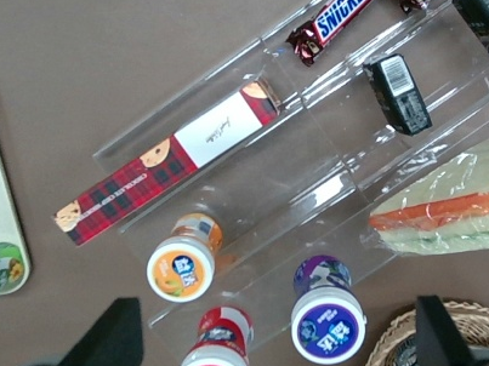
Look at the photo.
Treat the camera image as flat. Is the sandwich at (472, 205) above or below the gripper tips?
above

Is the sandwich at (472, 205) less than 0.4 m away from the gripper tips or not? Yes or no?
yes

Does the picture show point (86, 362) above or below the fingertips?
below

